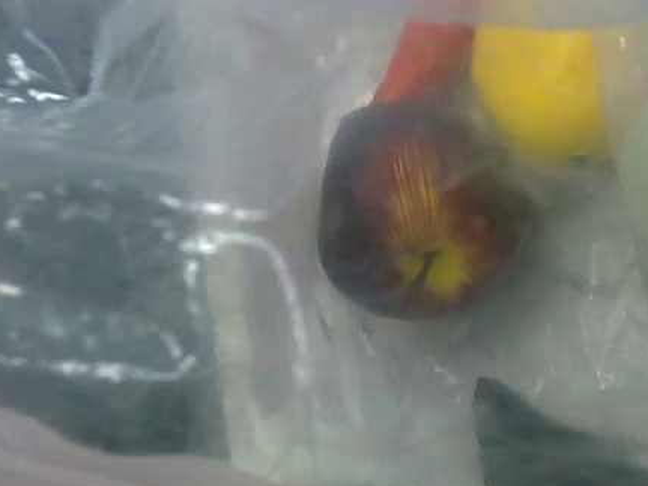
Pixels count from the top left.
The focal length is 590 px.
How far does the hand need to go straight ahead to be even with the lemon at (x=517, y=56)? About 0.13 metres
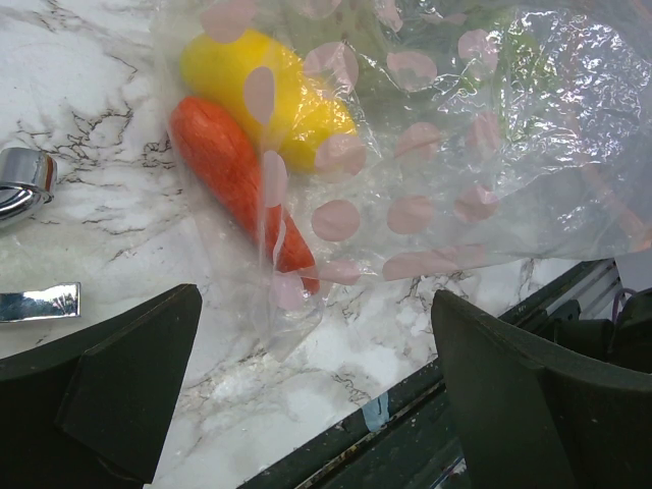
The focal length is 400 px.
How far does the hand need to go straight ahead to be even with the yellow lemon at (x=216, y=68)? About 0.12 metres
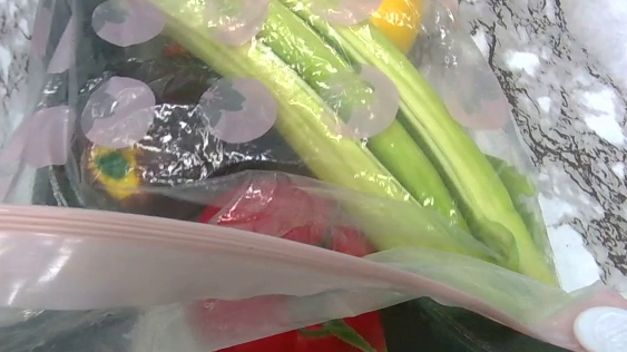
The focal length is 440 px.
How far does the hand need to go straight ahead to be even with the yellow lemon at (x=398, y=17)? About 0.08 metres
